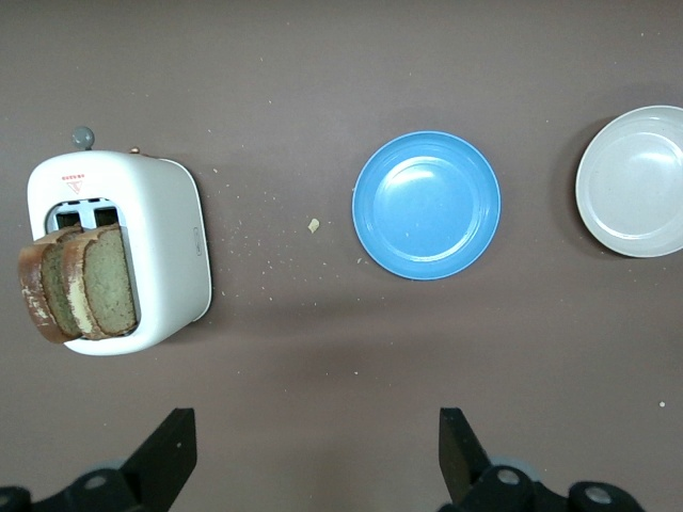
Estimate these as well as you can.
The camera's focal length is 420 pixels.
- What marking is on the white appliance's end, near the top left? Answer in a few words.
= A small red triangle and lettering
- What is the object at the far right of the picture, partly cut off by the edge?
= It is a round white plate.
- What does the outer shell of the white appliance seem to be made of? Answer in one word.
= Plastic
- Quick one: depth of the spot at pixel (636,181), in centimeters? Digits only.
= 54.9
